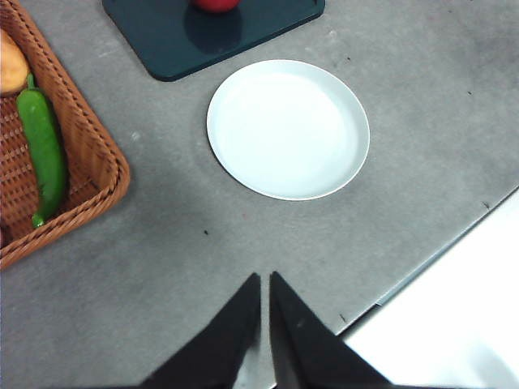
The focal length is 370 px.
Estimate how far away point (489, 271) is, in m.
0.40
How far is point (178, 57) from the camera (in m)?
0.45
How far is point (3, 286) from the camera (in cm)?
33.4
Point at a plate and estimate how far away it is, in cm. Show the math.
Pixel: (287, 128)
Endpoints: (207, 130), (369, 130)
Size in the image = 369 - 207 = 162 px
Real size: about 18.7 cm
Depth = focal length * real size / size in the image = 370 * 18.7 / 162 = 42.7 cm
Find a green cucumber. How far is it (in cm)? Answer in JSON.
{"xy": [45, 150], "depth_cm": 35.1}
